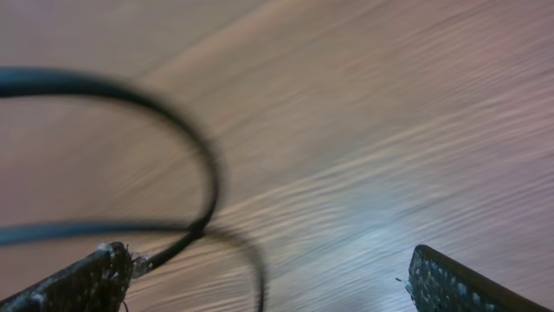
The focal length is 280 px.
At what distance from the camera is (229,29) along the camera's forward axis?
1.744 ft

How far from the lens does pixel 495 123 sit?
0.817 feet

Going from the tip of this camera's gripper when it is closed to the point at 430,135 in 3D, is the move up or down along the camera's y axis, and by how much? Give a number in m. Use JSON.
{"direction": "up", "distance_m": 0.053}

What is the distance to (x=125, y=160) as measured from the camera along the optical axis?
445 mm

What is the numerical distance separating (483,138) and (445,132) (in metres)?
0.030

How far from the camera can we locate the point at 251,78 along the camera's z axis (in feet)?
1.394

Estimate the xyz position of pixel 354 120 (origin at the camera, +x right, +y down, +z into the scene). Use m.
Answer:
(0.088, -0.037, 0.311)

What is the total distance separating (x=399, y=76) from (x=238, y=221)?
0.793 ft

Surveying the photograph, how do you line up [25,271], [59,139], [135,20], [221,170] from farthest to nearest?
[59,139] → [135,20] → [25,271] → [221,170]

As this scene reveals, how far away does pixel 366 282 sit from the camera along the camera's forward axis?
22.7cm

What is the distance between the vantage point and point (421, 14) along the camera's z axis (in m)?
0.353

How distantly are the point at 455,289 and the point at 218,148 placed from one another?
1.079 ft

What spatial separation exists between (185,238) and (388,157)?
0.237m

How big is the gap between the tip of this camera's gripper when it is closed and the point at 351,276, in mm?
166

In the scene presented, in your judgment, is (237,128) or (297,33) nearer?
(237,128)

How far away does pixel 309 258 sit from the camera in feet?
0.834

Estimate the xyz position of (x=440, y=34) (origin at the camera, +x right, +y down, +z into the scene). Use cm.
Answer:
(19.3, -14.0, 32.5)

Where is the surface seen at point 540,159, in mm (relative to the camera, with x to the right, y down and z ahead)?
(211, 4, 221)

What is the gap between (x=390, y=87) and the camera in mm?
314

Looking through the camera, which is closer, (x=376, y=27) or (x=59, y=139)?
(x=376, y=27)

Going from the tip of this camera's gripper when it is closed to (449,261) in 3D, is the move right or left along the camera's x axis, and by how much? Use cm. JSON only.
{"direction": "right", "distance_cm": 4.9}

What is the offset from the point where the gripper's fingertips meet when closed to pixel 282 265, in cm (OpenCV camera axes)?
(0.8, 6.8, 16.6)

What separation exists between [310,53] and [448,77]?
18.2 centimetres

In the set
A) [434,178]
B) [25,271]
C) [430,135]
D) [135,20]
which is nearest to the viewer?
[434,178]

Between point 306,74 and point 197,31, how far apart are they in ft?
0.928

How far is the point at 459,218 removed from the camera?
0.731 feet
